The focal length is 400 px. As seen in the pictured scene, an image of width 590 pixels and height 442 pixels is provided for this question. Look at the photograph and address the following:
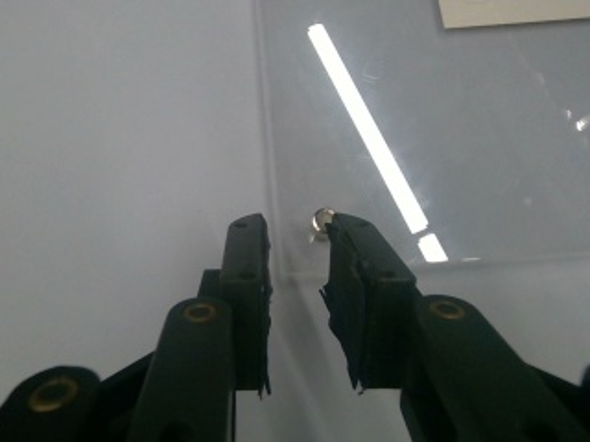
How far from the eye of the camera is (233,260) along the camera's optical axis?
0.081 metres

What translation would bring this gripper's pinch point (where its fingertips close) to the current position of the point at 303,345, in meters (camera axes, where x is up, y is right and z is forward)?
(-0.034, 0.003, 0.017)

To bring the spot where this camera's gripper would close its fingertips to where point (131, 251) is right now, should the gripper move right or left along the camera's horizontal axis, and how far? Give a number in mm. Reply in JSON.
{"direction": "left", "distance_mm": 55}

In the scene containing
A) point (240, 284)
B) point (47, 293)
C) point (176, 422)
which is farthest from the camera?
point (47, 293)

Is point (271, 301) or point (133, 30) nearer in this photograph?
point (271, 301)

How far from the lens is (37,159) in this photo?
139 mm

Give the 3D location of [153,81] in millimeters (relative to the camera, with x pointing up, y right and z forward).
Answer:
(53, -54, 149)

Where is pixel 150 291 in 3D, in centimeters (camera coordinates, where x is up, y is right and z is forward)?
(-2.4, -4.8, 13.0)

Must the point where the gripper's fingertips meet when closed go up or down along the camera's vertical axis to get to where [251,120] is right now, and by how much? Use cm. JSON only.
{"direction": "up", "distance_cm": 4.3}

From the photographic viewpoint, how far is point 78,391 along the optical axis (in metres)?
0.054

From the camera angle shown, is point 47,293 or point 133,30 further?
point 133,30

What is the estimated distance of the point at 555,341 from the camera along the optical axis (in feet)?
0.439

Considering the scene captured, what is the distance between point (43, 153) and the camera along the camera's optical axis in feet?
0.457

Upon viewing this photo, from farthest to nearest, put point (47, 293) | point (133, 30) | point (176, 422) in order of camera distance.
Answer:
point (133, 30) → point (47, 293) → point (176, 422)

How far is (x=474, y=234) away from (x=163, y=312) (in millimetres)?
108

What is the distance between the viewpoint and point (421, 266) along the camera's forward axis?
0.450 ft

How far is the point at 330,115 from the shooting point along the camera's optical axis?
14.9cm

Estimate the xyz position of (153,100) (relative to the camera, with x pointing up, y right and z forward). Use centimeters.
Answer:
(4.6, -5.3, 14.7)

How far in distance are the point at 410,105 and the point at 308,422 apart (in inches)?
4.53

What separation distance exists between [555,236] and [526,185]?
0.020 m

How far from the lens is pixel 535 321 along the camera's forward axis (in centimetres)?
13.5

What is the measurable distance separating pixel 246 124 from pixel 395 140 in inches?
2.14

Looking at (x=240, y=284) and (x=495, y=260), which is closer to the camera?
(x=240, y=284)

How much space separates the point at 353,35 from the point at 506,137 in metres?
0.068

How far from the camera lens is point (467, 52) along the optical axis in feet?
0.519

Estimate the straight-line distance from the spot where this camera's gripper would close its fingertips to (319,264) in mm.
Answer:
26

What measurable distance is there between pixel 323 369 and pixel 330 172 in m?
0.066
